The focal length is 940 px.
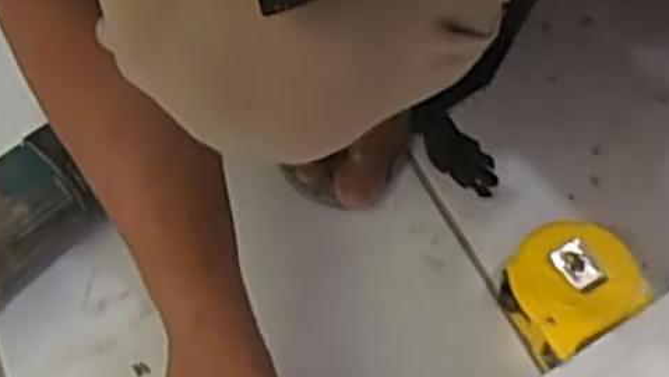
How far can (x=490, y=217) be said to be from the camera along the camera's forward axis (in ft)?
2.03

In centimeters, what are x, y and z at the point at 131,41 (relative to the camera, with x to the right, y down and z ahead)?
(-6.9, -5.0, 31.8)

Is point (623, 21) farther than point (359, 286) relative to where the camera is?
Yes

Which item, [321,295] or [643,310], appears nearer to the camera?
[643,310]

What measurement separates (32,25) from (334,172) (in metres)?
0.22

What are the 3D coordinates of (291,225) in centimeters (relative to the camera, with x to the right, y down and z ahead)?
(-2.9, 2.5, 62.4)

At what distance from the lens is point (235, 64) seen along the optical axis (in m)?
0.30

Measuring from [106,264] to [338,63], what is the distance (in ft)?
1.12

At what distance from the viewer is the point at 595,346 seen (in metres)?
0.53

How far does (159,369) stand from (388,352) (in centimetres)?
14.0

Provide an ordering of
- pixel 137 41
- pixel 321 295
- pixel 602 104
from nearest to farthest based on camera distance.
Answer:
pixel 137 41 → pixel 321 295 → pixel 602 104

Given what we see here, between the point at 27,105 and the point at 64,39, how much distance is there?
0.791 ft

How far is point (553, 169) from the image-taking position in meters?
0.64

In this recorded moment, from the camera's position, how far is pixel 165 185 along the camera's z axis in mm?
466

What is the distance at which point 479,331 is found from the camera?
578 mm

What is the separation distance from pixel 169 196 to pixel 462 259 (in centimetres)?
21.8

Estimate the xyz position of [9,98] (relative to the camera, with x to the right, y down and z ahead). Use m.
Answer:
(-0.238, -0.066, 0.682)

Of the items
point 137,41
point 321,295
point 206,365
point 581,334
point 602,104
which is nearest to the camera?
point 137,41

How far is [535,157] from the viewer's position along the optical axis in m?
0.65

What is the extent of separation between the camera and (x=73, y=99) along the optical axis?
0.47m

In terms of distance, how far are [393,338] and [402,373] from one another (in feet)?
0.08

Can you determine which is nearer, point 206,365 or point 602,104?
point 206,365

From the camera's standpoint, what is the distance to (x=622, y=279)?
554 millimetres
